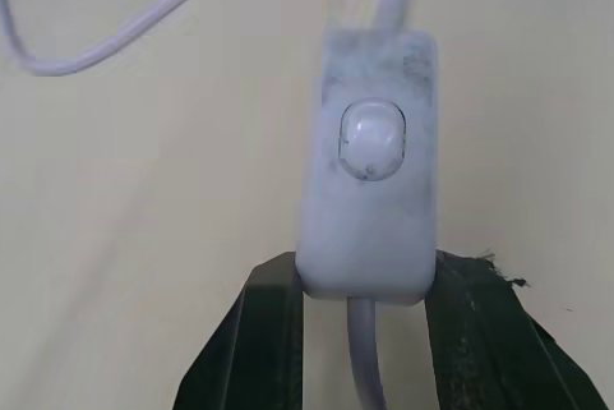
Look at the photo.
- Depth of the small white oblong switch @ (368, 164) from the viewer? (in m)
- 0.085 m
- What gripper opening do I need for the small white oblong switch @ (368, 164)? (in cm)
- 1.1 cm
